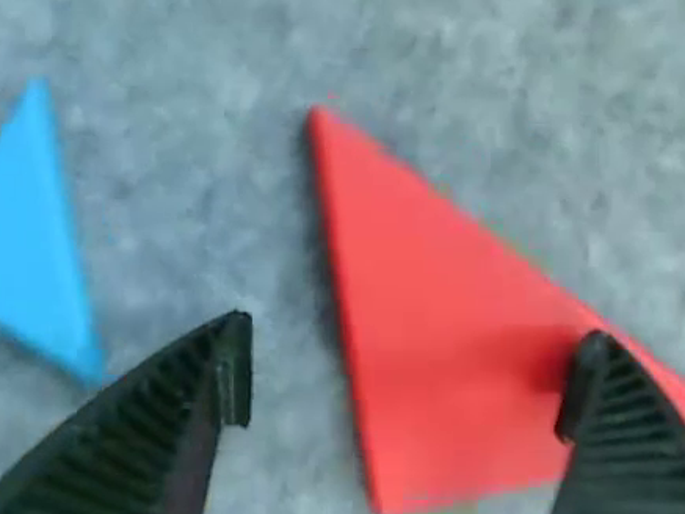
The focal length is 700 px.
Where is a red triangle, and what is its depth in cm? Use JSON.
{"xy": [460, 336], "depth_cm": 11.6}
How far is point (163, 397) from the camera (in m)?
0.099
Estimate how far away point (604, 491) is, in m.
0.084
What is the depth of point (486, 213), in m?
0.124
